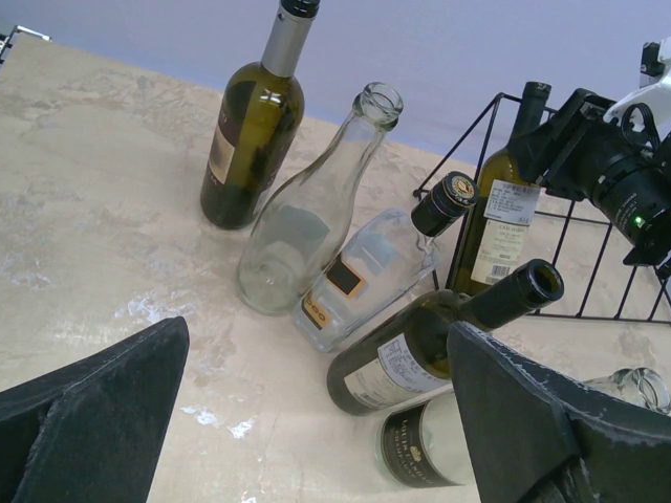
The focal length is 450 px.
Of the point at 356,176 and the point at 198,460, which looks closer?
the point at 356,176

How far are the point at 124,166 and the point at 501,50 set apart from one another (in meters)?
0.514

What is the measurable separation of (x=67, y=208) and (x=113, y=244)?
0.209 ft

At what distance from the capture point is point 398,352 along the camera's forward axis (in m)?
0.369

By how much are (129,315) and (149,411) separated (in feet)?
1.246

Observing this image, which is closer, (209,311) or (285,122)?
(285,122)

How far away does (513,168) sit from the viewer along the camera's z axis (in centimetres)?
52.7

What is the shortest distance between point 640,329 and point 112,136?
2.811 ft

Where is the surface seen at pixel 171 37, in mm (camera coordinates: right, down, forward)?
(-213, -278, 585)

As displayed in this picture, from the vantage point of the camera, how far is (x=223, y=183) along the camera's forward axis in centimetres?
47.7

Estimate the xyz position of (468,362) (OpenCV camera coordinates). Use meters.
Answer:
(0.038, 0.031, 0.127)

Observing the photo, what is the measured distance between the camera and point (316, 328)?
0.488 metres

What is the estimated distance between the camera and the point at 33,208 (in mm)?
471

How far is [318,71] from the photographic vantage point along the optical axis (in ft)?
2.104

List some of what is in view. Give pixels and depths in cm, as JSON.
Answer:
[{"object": "bottle", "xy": [502, 219], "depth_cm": 53.3}]

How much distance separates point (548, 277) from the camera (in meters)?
0.290

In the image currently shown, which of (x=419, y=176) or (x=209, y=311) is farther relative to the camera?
(x=419, y=176)

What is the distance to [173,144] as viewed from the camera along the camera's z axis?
574 mm
